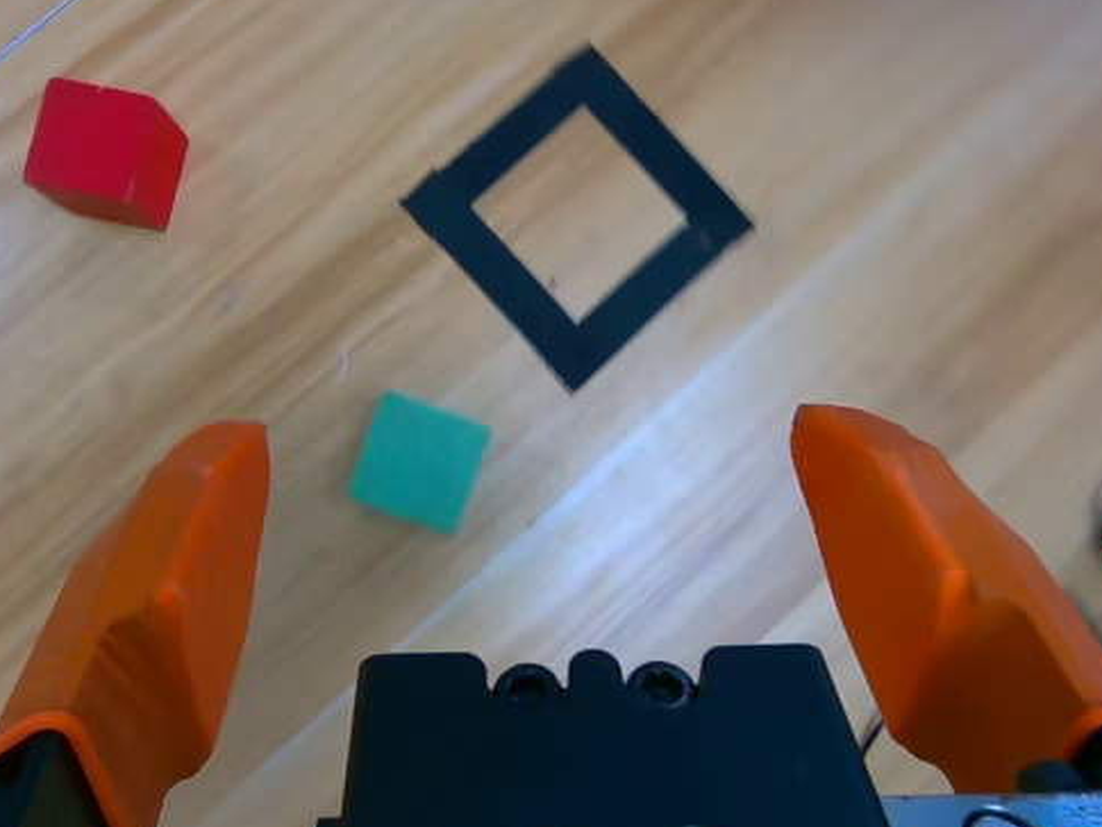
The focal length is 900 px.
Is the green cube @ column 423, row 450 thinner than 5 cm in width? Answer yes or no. yes
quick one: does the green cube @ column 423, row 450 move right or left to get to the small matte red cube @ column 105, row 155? left
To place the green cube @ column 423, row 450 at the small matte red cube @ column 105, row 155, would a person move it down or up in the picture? up
